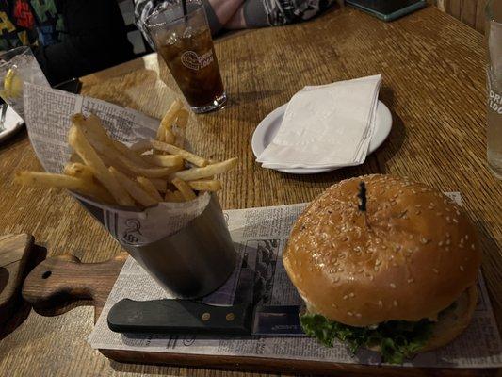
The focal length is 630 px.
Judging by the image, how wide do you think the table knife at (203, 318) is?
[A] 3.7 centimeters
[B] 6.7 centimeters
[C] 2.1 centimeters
C
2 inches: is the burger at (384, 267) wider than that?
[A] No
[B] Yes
B
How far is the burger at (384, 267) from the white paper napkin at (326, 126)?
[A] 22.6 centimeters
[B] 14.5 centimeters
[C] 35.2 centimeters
A
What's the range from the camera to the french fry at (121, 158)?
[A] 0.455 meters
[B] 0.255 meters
A
